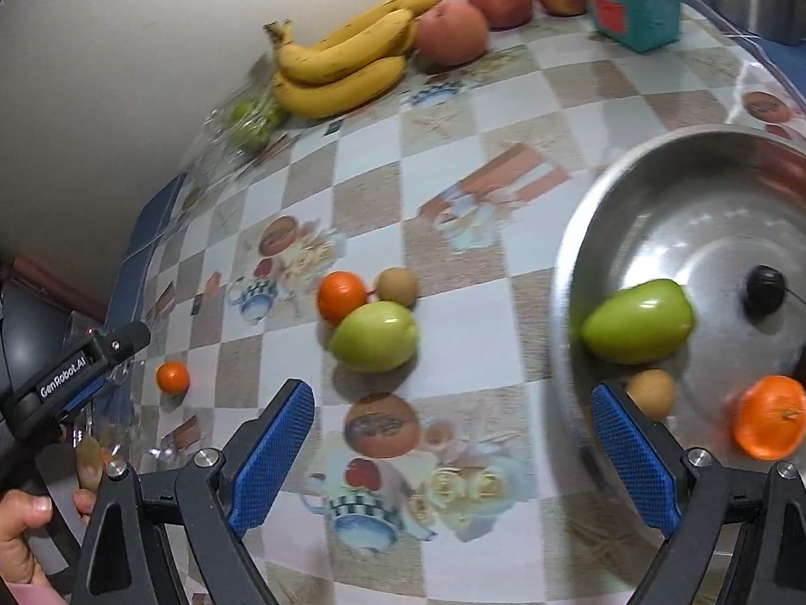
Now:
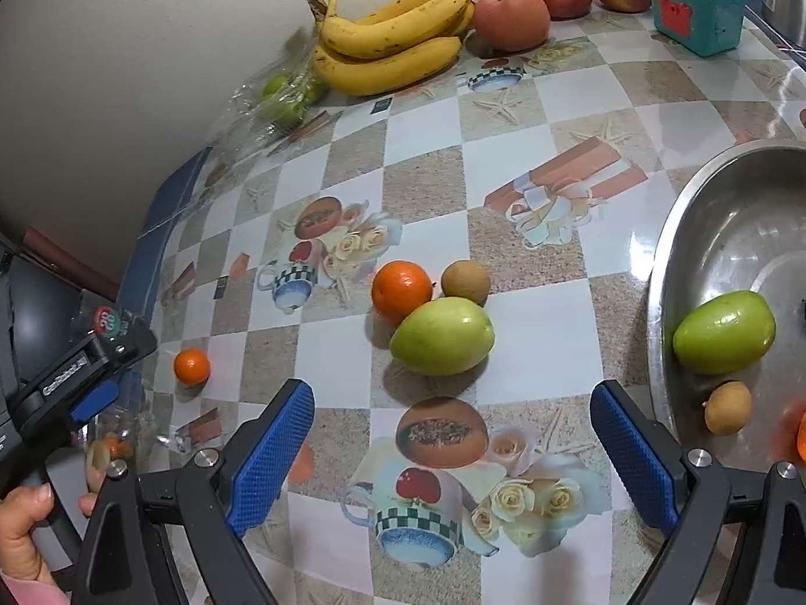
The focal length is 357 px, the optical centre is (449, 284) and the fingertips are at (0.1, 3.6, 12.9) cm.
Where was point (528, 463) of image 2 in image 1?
[457, 452]
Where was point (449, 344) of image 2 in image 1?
[375, 342]
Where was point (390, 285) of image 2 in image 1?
[329, 294]
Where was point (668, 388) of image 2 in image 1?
[575, 378]
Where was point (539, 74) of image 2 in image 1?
[475, 86]
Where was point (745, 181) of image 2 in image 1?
[671, 170]
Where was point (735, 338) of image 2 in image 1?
[648, 327]
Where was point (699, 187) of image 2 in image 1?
[614, 181]
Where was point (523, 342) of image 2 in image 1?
[450, 340]
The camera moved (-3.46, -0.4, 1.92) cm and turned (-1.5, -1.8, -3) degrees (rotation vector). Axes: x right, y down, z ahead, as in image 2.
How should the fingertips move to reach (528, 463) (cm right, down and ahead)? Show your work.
Same point in image 1: (457, 452)
Lens distortion: too large to triangulate
Estimated depth ~ 16.0 cm
Right of the camera ~ 4.0 cm
Down from the camera ~ 9.0 cm
From the fingertips = (right, down, depth) - fingertips = (4.0, 9.0, 16.0) - (0.1, 3.6, 12.9) = (3.9, 5.4, 3.1) cm
Would closing now pinch that exact spot? no
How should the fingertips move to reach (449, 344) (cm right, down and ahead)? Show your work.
Same point in image 1: (375, 342)
Lens distortion: small
Without the rotation = (375, 342) rotated by (1.5, 1.8, 3) degrees = (384, 329)
Parallax in x = 384 - 449 = -65 px
Pixels from centre = 384 - 449 = -65 px
Depth = (focal length * move right - pixels from centre * move ahead) / parallax = (357 * (-3.46) - (-65) * 1.92) / (-65) = (-1235.22 - (-124.8)) / (-65) = -1110.42 / (-65) = 17.1 cm
Right of the camera = (x - centre x) * depth / focal length = (449 - 449) * 17.1 / 357 = 0.0 cm
Down from the camera = (y - centre y) * depth / focal length = (344 - 284) * 17.1 / 357 = 2.9 cm
From the fingertips = (right, down, depth) - fingertips = (0.0, 2.9, 17.1) - (0.1, 3.6, 12.9) = (-0.1, -0.7, 4.2) cm
Would closing now pinch that exact spot? no
